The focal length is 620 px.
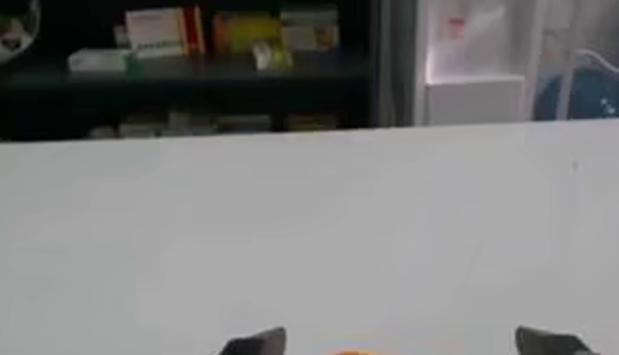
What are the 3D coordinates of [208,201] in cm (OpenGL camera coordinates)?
(-5.8, -1.4, -37.5)

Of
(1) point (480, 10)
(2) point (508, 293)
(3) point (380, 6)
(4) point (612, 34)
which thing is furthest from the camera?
(4) point (612, 34)

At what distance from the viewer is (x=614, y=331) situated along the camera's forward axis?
26.3 centimetres

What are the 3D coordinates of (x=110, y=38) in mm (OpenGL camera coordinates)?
(-502, 352, -1658)

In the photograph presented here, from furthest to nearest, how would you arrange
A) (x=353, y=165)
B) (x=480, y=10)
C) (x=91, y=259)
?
(x=480, y=10), (x=353, y=165), (x=91, y=259)

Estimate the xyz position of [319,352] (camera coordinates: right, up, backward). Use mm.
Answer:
(5, -75, -266)

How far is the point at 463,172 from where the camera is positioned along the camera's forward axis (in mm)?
388

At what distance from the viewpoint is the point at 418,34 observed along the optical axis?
52.27 inches

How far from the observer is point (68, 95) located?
5.575ft

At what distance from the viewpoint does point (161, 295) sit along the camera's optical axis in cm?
30.5

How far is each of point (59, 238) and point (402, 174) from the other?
7.92 inches

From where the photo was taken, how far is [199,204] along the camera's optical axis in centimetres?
37.3

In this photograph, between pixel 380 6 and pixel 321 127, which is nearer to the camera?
pixel 380 6

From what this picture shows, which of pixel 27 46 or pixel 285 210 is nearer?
pixel 285 210

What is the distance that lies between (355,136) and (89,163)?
177 mm

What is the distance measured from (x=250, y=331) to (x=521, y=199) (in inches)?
7.08

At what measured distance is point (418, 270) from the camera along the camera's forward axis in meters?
0.308

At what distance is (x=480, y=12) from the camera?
1.330 m

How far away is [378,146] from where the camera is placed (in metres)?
0.426

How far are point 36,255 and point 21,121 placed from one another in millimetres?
1527

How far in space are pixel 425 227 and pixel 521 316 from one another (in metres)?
0.080

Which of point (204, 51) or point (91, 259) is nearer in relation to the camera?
point (91, 259)

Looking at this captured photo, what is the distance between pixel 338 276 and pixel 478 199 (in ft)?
0.349
